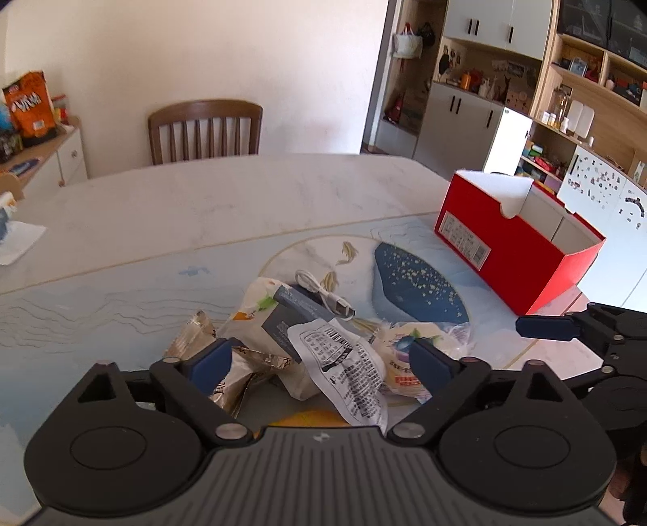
Q1. How far is point (x=153, y=136) from point (x=261, y=333)? (in centimetres) Tell me briefly.
A1. Looks like 103.5 centimeters.

Q2. Not the pixel distance, the real one: how far is point (x=552, y=296) from point (x=358, y=354)? (in centimetres) Tell me briefly.
A2. Roughly 35.8 centimeters in a straight line.

Q3. Looking at this photo, would you say point (x=358, y=354) is nearer to the camera than point (x=215, y=196)? True or false?
A3. True

Q4. How much more distant from the viewpoint is point (x=552, y=296) than point (x=261, y=333)? (in centimetres) Tell me briefly.
A4. Estimated 12.9 centimeters.

Q5. Please identify which of point (x=395, y=24) and point (x=467, y=338) is nearest the camera. Tell me briefly.
A5. point (x=467, y=338)

Q6. What's the camera's distance to point (x=153, y=136)? (in centimetres) Tell me briefly.
A6. Maybe 90.9 centimeters.

